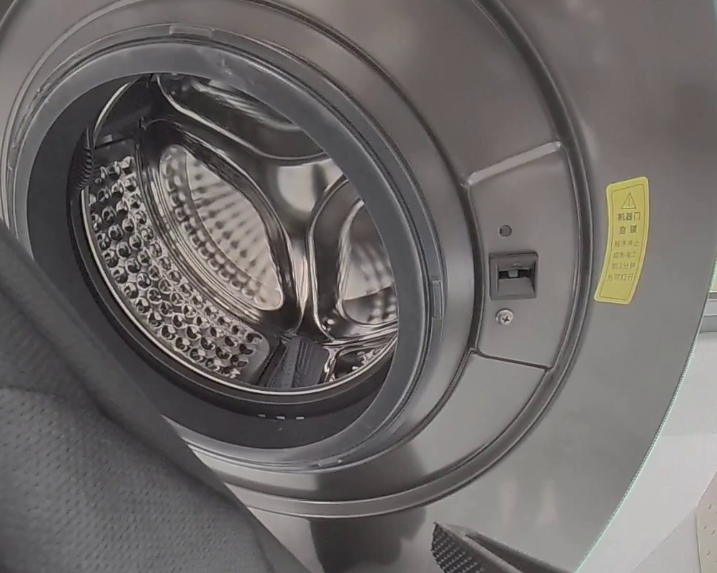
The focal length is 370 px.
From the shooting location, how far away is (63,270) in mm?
259

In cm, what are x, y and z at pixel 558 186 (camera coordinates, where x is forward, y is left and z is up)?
(14.9, -8.2, 4.1)

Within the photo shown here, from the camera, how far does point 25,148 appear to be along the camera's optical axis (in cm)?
17.6

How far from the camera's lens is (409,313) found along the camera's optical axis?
7.57 inches

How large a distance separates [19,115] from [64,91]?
0.057 meters

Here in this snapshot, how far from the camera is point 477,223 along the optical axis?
6.66 inches

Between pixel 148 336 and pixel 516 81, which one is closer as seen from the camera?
pixel 516 81

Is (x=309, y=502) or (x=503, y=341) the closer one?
(x=503, y=341)

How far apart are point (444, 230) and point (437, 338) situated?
5.7 centimetres

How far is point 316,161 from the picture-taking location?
0.440 meters

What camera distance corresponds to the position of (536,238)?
0.164 meters

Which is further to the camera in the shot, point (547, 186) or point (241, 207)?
point (241, 207)

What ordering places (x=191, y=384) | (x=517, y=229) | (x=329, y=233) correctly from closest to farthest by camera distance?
(x=517, y=229) → (x=191, y=384) → (x=329, y=233)

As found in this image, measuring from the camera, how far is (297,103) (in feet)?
0.498

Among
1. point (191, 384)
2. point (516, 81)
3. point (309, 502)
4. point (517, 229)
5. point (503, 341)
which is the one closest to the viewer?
point (516, 81)

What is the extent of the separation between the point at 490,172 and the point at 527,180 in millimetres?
16

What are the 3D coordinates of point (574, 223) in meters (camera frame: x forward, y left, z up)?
(0.154, -0.091, 0.028)

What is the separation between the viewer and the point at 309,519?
31.0cm

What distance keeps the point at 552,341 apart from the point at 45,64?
0.314m

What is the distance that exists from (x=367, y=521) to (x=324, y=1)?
1.151 feet

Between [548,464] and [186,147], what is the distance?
53.7 cm

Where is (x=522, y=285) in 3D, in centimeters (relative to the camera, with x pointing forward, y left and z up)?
(17.5, -7.7, 0.2)

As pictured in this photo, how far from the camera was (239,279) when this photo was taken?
54.9cm
